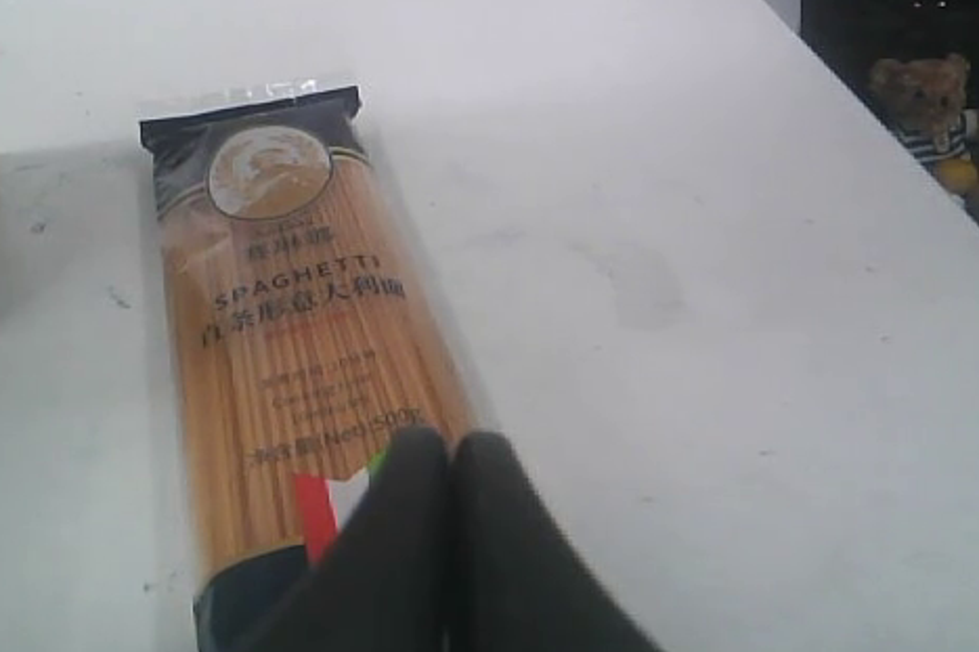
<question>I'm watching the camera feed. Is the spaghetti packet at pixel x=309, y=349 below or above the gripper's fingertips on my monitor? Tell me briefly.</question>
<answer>In the photo, the spaghetti packet at pixel x=309, y=349 is above the gripper's fingertips.</answer>
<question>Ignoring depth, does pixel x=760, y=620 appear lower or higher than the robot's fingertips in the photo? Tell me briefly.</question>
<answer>In the photo, pixel x=760, y=620 appears lower than the robot's fingertips.</answer>
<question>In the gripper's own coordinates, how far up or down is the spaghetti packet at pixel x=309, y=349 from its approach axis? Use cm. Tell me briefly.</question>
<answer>The gripper should go 7.9 centimetres down.</answer>
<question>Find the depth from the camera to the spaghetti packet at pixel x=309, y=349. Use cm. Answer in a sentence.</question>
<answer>The estimated depth of the spaghetti packet at pixel x=309, y=349 from the camera is 33.3 centimetres.</answer>
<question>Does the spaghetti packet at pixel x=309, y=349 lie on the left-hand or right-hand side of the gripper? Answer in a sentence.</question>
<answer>The side of the gripper that the spaghetti packet at pixel x=309, y=349 is on is the left.</answer>
